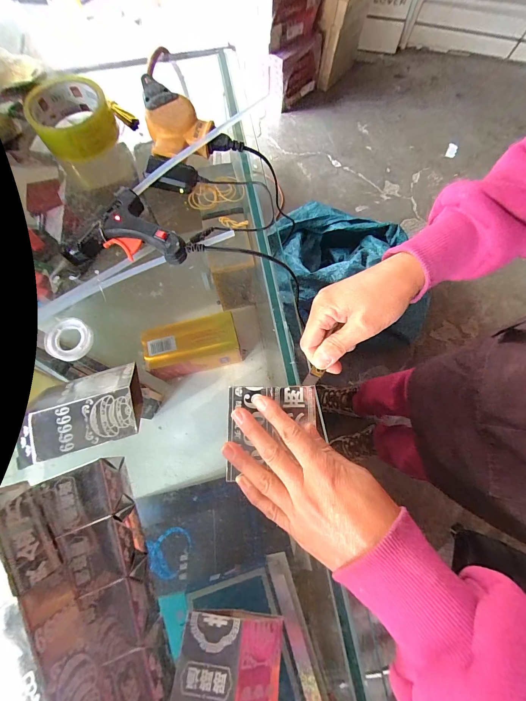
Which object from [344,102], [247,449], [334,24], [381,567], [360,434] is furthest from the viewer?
[344,102]

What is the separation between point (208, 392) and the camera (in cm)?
51.6

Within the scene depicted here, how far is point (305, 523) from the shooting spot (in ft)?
0.748

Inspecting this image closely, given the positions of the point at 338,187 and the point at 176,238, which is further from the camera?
the point at 338,187

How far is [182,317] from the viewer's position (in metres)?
0.588

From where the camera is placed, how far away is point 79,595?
0.664 feet

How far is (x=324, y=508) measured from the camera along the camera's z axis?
0.722 feet

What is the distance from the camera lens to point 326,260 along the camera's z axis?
1.176 metres

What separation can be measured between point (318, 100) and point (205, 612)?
6.290 ft

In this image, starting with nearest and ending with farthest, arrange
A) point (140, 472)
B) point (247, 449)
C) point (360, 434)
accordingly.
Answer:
point (247, 449) < point (140, 472) < point (360, 434)

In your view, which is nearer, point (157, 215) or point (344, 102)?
point (157, 215)

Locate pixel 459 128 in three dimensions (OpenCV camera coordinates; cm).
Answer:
(98.5, -111.2, 148.2)

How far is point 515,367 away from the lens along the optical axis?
0.404m

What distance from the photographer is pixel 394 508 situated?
21.7 cm

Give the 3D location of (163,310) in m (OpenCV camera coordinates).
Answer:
(-0.192, -0.076, 0.571)

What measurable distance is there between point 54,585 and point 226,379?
0.351 metres

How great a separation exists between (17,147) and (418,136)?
1732 mm

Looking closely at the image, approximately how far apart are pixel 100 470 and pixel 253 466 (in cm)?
12.0

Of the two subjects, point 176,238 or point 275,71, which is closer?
point 176,238

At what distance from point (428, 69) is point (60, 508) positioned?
7.485ft

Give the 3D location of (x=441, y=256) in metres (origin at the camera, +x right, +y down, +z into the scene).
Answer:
(0.146, -0.077, 0.242)

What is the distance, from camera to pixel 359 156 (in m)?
1.434

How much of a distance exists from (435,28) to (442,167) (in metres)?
0.686
